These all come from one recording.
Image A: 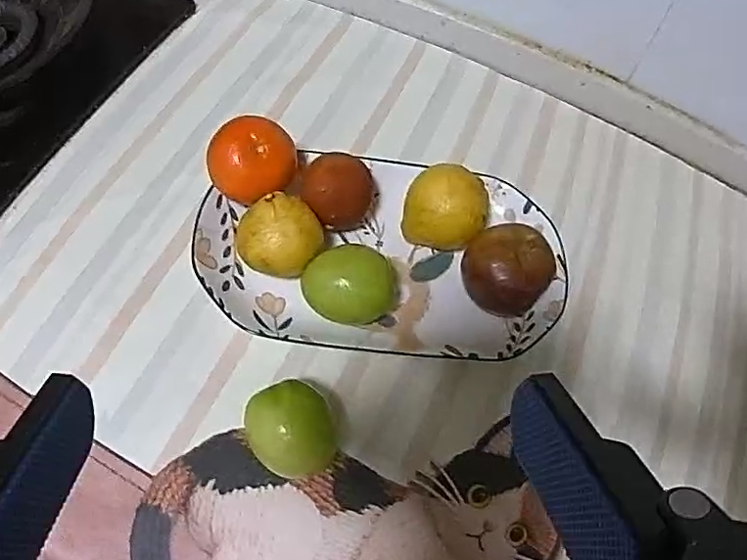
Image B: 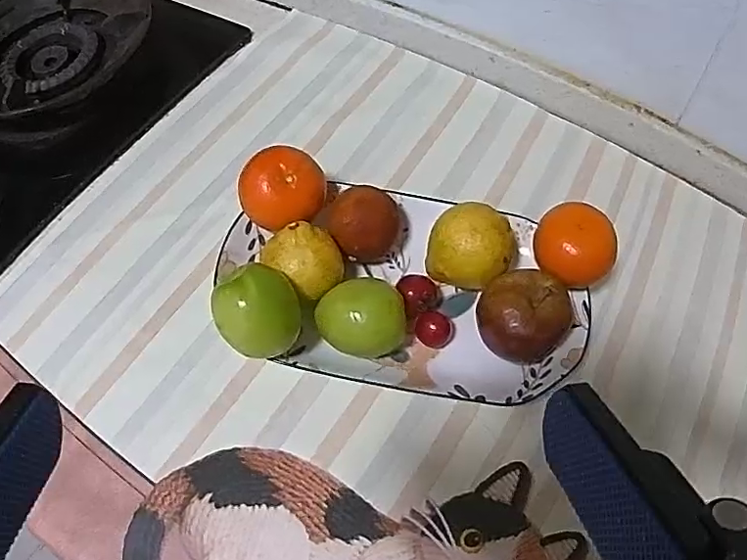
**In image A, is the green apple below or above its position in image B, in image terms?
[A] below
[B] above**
A

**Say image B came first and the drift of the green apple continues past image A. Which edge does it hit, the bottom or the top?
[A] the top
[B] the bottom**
B

